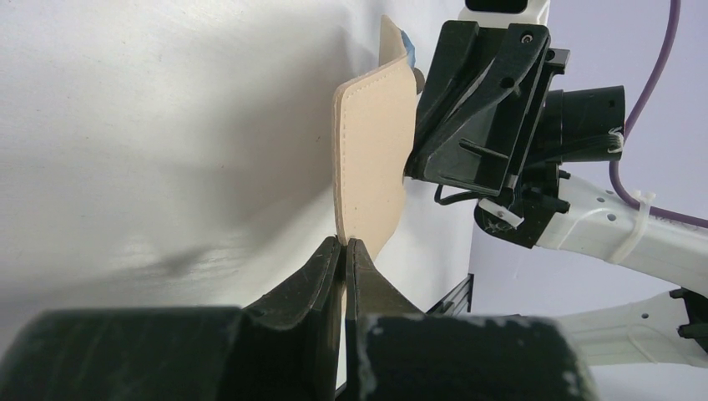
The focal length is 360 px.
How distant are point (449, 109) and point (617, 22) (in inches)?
29.59

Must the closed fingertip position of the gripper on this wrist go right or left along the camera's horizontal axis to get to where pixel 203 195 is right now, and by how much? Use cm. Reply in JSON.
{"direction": "left", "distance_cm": 6.4}

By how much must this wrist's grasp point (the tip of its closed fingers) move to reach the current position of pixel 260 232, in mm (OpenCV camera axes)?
(-48, -2, 44)

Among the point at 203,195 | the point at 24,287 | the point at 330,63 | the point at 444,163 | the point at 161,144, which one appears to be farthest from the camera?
the point at 330,63

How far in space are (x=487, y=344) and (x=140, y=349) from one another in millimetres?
31

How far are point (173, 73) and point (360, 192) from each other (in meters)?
0.086

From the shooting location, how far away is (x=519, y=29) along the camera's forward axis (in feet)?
0.691

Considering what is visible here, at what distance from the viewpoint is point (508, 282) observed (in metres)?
0.823

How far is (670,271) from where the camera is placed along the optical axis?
0.313 m

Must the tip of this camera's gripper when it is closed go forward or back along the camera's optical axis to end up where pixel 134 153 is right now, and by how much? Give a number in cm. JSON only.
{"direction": "back", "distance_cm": 2.0}

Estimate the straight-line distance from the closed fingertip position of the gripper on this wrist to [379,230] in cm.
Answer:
2.9

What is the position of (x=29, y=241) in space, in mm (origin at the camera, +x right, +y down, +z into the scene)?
(-97, 11, 106)

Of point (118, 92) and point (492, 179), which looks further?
point (492, 179)

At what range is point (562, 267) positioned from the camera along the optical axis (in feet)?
2.514

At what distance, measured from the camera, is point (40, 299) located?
0.109 metres

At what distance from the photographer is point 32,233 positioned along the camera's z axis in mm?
106

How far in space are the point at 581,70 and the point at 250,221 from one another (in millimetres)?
812

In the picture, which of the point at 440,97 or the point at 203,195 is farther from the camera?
the point at 440,97

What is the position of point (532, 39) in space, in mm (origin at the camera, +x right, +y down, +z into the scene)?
(99, -94, 205)

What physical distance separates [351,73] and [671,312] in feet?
1.335

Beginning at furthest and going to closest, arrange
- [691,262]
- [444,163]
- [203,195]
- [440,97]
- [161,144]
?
[691,262] → [440,97] → [444,163] → [203,195] → [161,144]

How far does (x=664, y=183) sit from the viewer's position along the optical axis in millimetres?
683

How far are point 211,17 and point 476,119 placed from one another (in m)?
0.135

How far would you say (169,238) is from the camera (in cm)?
14.6

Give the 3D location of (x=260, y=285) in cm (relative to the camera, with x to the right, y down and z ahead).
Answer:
(-5.4, 4.4, 19.8)

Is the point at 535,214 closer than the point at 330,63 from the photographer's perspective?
No

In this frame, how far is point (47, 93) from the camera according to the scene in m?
0.105
